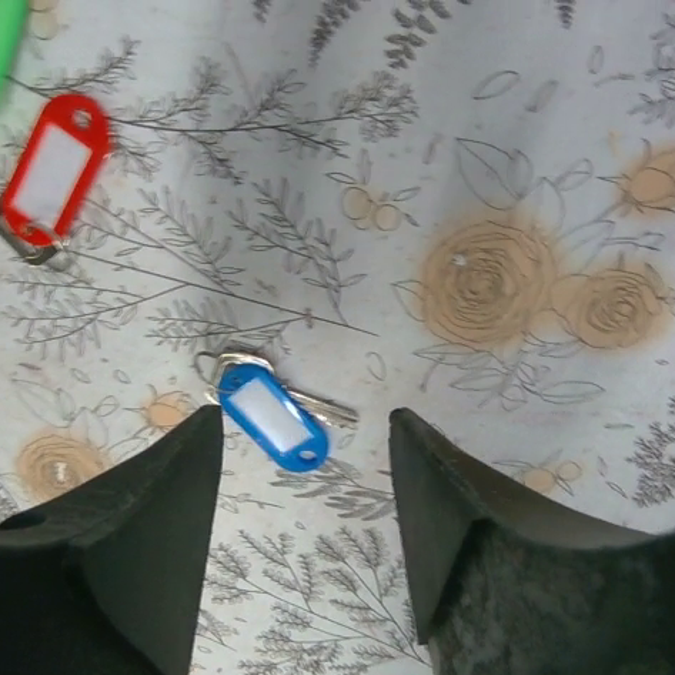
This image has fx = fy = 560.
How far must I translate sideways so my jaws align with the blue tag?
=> Left: 0.018 metres
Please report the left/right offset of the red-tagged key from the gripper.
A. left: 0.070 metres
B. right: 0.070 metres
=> A
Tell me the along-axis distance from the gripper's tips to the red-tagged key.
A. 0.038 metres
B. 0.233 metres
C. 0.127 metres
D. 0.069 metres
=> D
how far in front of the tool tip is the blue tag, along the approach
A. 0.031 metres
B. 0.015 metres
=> A
